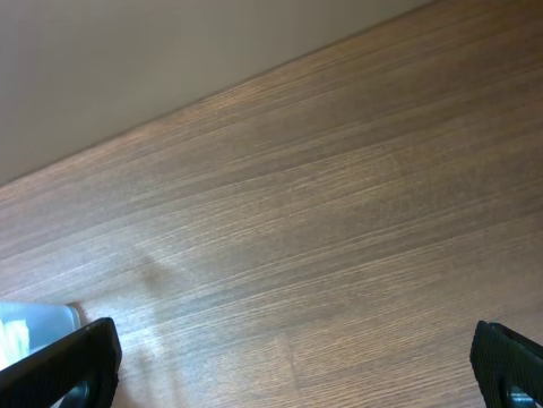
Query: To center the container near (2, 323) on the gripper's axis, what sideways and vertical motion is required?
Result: 0.277 meters to the left; 0.167 meters down.
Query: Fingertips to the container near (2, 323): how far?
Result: ~0.371 meters.
